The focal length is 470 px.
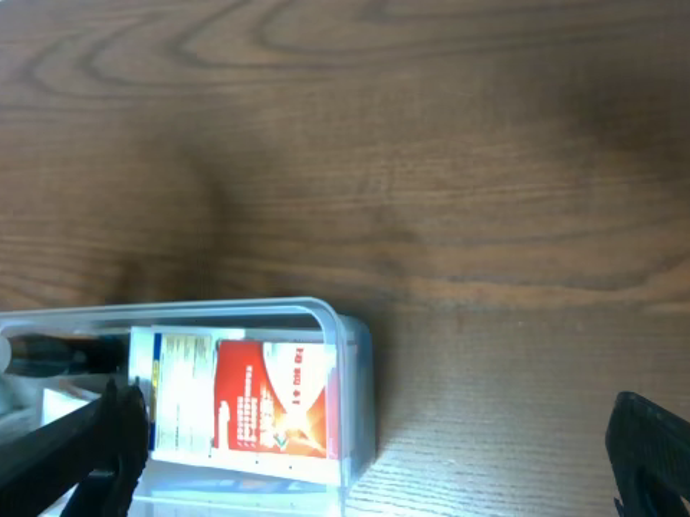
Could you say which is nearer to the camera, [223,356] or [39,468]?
[39,468]

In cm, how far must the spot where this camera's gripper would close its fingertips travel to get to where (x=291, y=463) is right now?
21.5

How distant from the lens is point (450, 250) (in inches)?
12.93

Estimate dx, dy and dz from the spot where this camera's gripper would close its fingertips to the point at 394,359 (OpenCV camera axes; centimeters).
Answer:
(3.0, 3.8, 23.9)

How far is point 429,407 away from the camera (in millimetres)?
320

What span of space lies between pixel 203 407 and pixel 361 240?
0.16m

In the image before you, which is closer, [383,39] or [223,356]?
[223,356]

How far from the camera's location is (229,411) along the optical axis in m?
0.30

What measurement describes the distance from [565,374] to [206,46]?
40.8cm

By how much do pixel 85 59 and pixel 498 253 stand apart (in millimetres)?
457

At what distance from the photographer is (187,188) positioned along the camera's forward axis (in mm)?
422

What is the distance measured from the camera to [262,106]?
404 mm

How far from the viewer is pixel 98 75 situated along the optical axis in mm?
482

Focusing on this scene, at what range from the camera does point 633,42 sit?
300 millimetres

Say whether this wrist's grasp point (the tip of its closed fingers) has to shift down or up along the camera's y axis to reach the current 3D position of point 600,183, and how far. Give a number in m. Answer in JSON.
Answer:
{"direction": "up", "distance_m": 0.085}

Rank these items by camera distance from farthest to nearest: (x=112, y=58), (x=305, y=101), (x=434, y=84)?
(x=112, y=58), (x=305, y=101), (x=434, y=84)

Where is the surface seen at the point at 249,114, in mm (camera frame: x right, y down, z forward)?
(-82, -125, 408)

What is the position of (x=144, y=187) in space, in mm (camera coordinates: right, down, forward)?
(-183, -65, 440)

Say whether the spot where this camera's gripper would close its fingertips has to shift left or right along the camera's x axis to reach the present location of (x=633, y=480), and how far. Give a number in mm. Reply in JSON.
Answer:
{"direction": "right", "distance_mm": 48}

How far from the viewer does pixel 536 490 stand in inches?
11.34

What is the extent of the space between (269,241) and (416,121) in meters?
0.15

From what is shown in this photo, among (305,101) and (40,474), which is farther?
(305,101)

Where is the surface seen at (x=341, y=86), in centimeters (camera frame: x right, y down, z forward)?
(-0.2, -13.9, 37.9)

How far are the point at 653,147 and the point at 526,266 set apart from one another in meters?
0.11

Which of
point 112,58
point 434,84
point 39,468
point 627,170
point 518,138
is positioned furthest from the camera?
point 112,58

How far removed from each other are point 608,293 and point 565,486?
0.12 meters

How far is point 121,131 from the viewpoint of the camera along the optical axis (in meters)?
0.46
